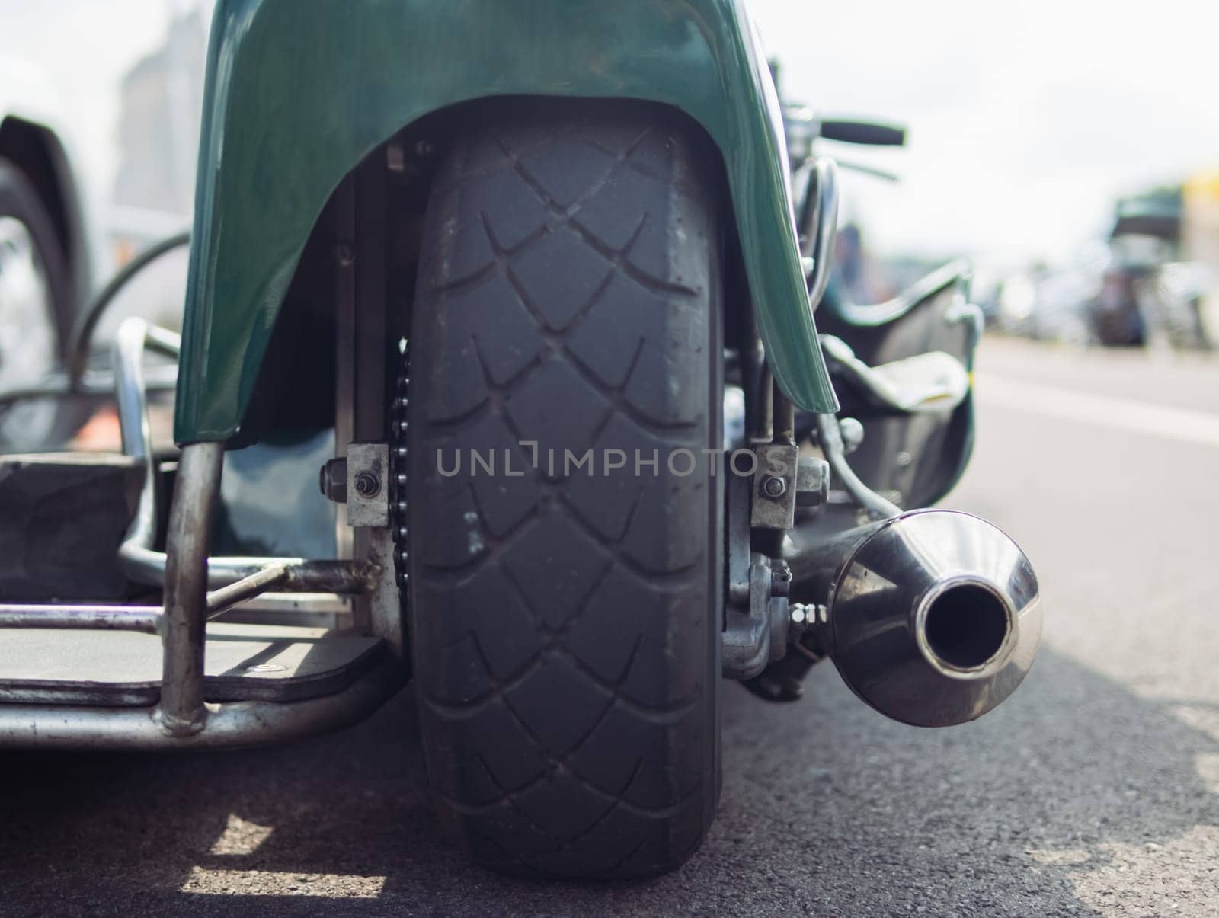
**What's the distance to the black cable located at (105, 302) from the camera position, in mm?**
2101 millimeters

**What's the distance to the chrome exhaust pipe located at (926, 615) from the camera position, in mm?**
1174 millimeters

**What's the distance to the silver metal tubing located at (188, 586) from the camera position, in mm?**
1153 millimeters

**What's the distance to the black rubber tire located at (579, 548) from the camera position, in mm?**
1138 millimeters

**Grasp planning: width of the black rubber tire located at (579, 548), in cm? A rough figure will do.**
20 centimeters

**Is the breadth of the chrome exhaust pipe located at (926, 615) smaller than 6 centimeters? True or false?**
False

